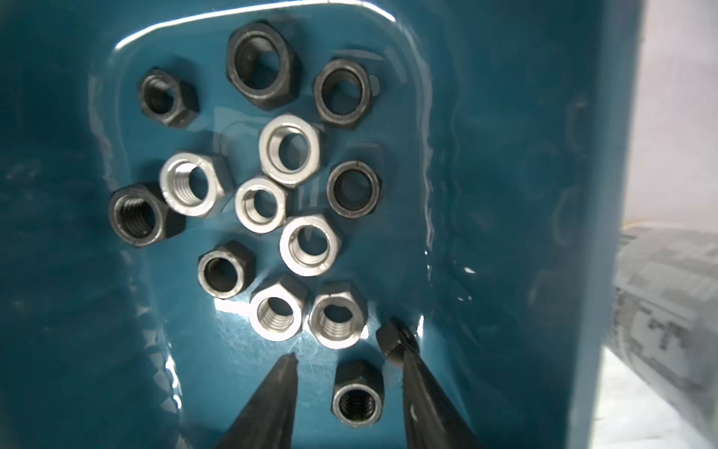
lateral correction for the black nut located at (x=270, y=88) (m) ... left by 0.03
offset from gripper axis to the silver nut located at (x=183, y=162) (m) ... left by 0.07 and up by 0.06
Aim at the black nut located at (x=270, y=88) image vertical direction ... up
